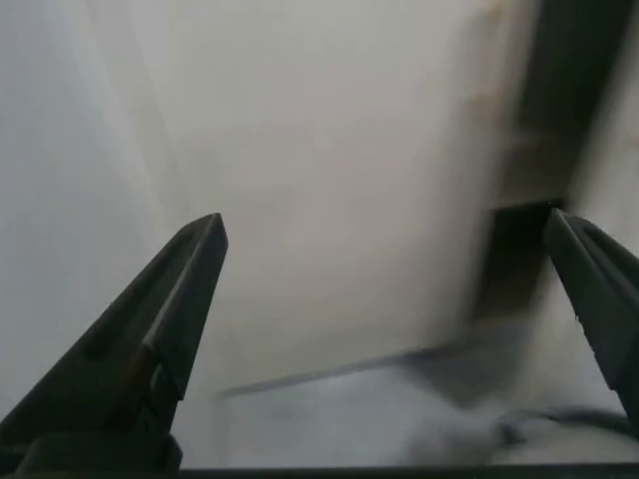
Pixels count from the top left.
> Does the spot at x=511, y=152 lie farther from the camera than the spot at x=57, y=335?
yes
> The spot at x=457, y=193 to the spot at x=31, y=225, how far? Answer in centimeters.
approximately 45.2 cm
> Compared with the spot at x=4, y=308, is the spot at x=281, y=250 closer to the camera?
no
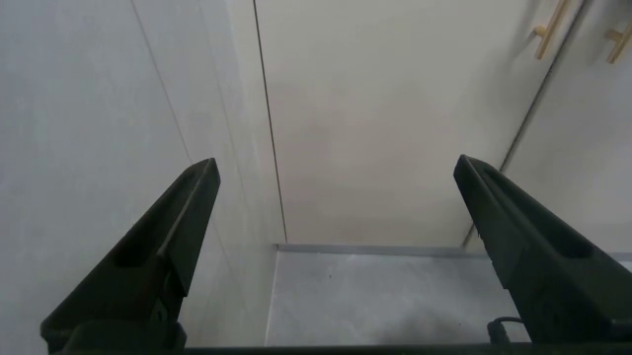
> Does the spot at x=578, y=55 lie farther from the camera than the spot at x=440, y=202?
no
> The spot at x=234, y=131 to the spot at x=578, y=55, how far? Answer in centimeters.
approximately 46.6 cm
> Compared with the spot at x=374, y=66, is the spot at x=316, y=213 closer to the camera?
no
